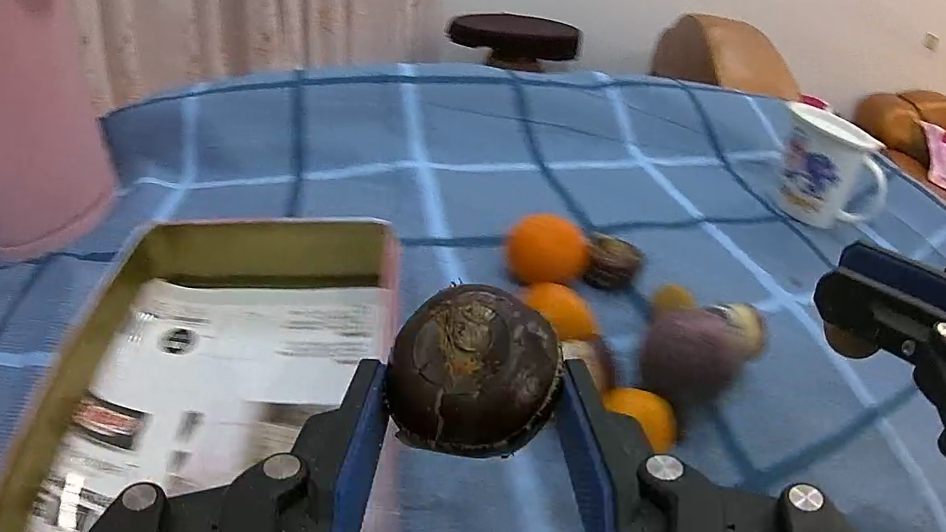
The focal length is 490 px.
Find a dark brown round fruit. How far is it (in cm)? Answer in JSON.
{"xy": [473, 379], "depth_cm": 10.2}
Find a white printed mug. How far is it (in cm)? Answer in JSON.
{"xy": [824, 152], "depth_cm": 34.6}
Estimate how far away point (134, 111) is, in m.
0.38
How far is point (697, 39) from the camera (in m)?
1.40
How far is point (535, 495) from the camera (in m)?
0.18
